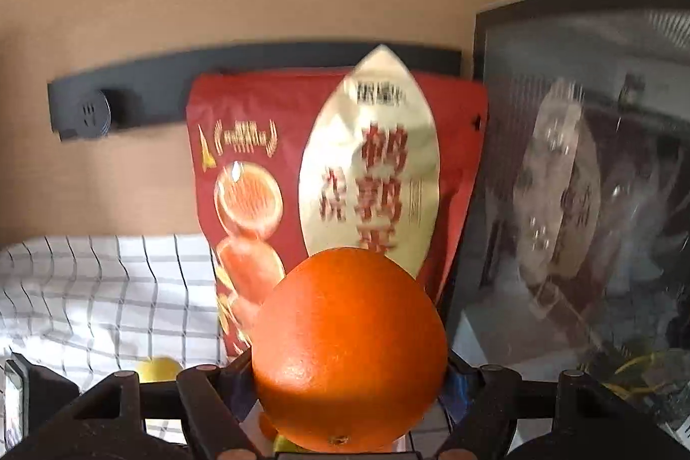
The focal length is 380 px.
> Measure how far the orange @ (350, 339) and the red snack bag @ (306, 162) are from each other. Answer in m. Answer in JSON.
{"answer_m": 0.236}
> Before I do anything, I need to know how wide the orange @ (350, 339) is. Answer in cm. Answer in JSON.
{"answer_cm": 5.9}
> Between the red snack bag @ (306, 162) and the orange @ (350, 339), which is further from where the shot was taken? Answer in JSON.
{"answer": "red snack bag"}
